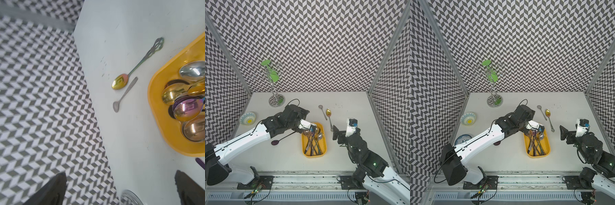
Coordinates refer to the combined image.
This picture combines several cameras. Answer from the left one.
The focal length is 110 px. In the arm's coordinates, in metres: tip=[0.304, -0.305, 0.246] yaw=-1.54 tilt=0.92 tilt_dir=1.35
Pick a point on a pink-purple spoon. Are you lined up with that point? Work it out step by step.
Pink-purple spoon: pixel (188, 110)
Spot straight below the gripper: (201, 118)
Error right in the image ~ -0.020 m
Error up in the image ~ 0.014 m
Image right, in the arm's axes = (cos(yaw), sin(yaw)) = (cos(-1.54), sin(-1.54)) = (0.031, -1.000)
Image up, in the arm's axes = (-sin(yaw), cos(yaw)) = (1.000, 0.031)
Move = error right * image right + error up * image up = -0.020 * (0.031, -1.000) + 0.014 * (1.000, 0.031) = (0.013, 0.020) m
Target = tip + move = (0.304, -0.305) + (0.013, 0.020) = (0.317, -0.285) m
Length of the move = sqrt(0.013**2 + 0.020**2) = 0.024 m
Lined up (within 0.02 m)? 0.024 >= 0.02, so no
